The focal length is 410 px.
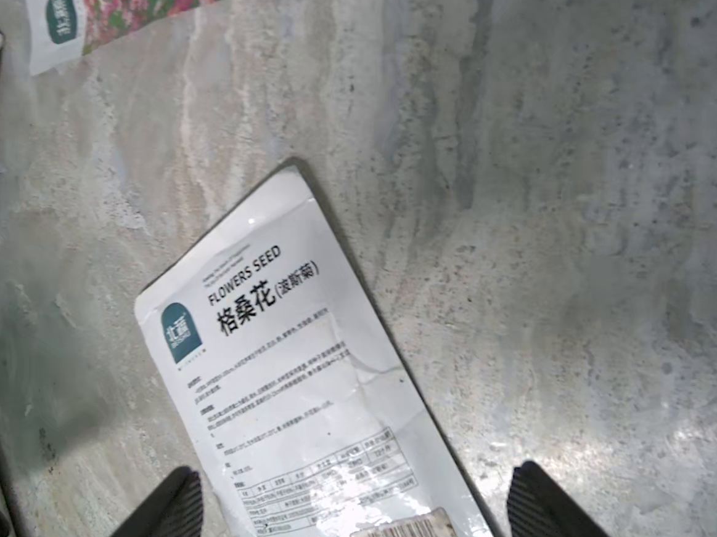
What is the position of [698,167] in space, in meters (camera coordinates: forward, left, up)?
(0.112, -0.090, 0.025)

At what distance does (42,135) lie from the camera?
215mm

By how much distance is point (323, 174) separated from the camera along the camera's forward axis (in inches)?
6.07

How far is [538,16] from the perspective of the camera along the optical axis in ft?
0.395

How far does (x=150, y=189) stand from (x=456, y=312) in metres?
0.146

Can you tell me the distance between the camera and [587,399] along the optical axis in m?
0.131

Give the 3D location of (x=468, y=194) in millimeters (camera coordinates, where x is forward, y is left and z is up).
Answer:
(135, -36, 23)

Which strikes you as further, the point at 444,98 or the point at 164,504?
the point at 444,98

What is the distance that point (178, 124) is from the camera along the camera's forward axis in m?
0.178

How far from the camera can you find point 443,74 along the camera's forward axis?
13.3 centimetres

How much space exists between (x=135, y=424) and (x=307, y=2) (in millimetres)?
202

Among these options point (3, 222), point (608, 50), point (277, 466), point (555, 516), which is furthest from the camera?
point (3, 222)

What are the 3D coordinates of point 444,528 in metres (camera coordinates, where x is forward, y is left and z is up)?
(0.154, -0.031, -0.086)

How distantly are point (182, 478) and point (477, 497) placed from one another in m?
0.103

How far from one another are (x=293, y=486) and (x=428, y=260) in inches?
4.25

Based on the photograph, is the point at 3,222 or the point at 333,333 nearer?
the point at 333,333

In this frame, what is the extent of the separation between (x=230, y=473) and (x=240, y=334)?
63 millimetres

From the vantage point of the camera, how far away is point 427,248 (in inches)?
5.62

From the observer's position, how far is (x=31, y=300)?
0.237 metres

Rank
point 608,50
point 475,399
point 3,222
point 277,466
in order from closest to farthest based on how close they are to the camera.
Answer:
point 608,50 → point 475,399 → point 277,466 → point 3,222

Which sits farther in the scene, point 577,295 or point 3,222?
point 3,222

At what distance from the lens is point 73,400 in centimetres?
23.2

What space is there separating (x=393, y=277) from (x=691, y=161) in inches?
3.52
